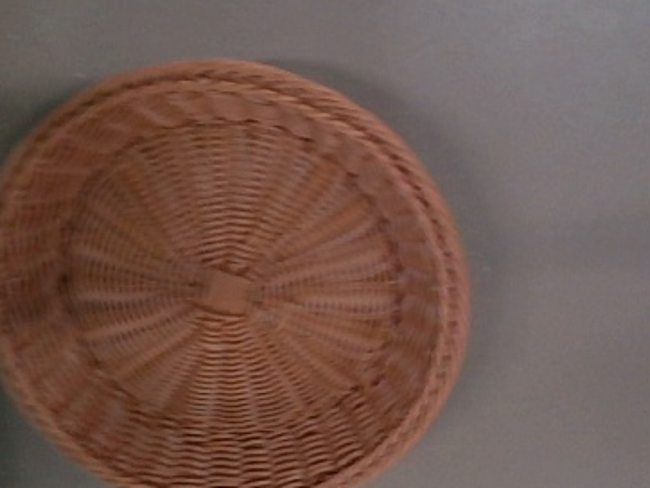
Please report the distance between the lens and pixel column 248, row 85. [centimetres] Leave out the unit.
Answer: 37.1
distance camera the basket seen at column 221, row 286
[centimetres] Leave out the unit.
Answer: 45.4
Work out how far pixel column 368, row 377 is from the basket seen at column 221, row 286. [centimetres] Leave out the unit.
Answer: 11.6
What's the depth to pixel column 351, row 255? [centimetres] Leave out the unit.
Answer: 44.5
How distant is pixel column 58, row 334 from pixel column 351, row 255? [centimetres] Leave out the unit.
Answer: 20.1
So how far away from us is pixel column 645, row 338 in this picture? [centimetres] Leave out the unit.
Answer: 47.3
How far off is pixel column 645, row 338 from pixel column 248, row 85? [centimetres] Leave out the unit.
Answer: 31.5
